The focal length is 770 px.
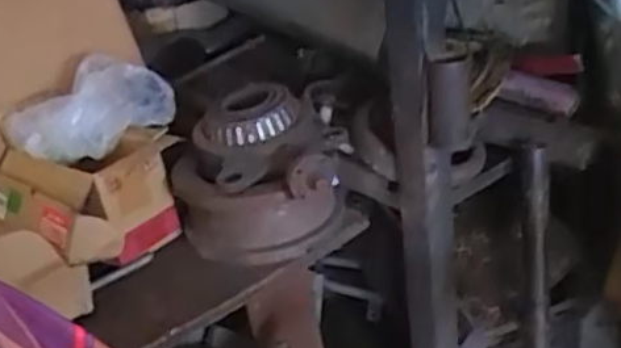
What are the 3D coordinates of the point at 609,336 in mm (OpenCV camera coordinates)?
(559, 304, 1428)

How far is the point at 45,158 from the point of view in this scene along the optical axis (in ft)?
3.301

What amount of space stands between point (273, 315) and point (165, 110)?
32.1 centimetres

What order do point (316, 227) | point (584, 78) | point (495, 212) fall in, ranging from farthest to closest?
point (495, 212), point (584, 78), point (316, 227)

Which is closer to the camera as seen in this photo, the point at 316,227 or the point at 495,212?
the point at 316,227

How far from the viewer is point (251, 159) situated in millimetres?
955

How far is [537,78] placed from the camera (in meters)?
1.131

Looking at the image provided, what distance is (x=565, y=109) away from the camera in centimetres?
115.9

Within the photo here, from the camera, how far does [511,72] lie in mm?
1130

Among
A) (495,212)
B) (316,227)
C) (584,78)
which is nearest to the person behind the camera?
(316,227)

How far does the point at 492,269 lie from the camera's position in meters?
1.325

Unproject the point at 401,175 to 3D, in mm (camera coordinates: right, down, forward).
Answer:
(123, 2, 1026)

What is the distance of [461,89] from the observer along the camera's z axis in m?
0.896

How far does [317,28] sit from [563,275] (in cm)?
56.4

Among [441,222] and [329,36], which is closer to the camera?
[441,222]

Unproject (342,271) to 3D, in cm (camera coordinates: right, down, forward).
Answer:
(5.9, 17.9, 141.3)

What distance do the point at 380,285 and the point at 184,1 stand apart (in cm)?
71.6

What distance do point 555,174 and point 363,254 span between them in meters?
0.390

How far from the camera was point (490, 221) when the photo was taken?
1.265 m

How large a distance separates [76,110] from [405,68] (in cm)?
43.9

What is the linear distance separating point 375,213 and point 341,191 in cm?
15.7

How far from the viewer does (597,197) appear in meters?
1.094

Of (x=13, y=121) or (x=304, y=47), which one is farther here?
(x=304, y=47)
